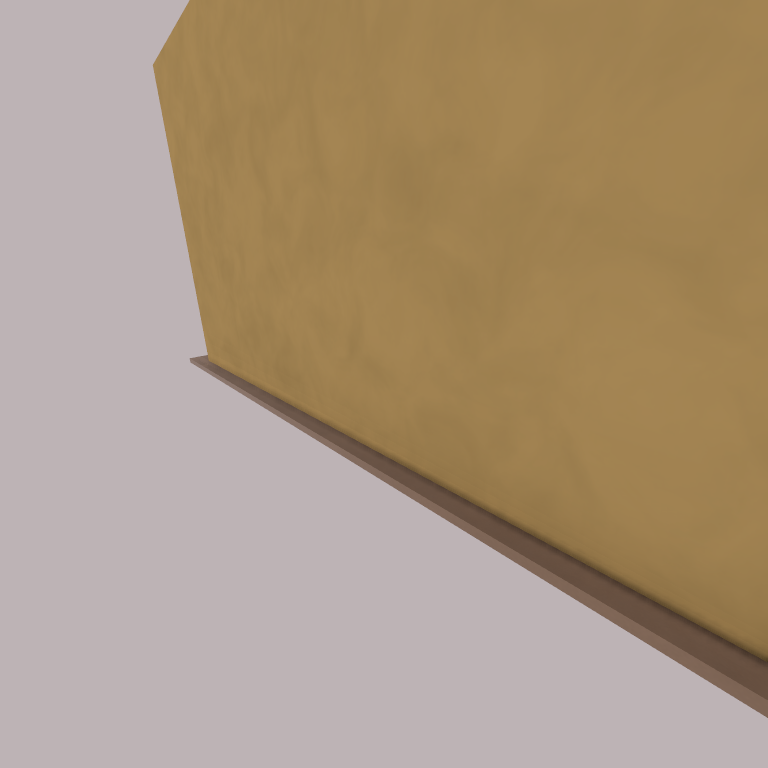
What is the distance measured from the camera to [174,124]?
3.296 m

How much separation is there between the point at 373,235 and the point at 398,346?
1.698 ft

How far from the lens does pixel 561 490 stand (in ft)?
4.343

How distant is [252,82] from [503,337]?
2146 mm

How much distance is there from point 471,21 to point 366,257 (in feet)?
2.925

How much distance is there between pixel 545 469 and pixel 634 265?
0.713m

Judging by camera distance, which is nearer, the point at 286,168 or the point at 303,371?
the point at 286,168

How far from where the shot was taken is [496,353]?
139.1 cm

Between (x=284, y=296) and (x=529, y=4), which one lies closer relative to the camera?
(x=529, y=4)

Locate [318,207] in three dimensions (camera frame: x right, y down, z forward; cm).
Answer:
(-34.5, -93.0, 200.3)

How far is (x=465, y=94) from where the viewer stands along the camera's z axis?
4.086 feet

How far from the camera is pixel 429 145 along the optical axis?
1.396 m

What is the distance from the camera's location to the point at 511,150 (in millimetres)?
1176

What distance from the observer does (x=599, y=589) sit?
1.221m

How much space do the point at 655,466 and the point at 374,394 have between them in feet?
4.140

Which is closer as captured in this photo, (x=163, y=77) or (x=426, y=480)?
(x=426, y=480)

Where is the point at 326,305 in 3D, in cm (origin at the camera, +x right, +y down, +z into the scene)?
(-32.8, -44.7, 216.7)

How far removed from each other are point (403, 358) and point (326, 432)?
2.844ft

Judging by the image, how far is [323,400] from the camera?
2.459 m

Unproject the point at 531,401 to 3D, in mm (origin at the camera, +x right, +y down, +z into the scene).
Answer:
(516, 61, 1330)

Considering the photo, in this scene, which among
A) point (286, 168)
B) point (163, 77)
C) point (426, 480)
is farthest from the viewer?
point (163, 77)

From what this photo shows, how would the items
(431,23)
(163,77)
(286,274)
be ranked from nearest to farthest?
(431,23) → (286,274) → (163,77)

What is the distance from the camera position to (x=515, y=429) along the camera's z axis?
140.7 centimetres
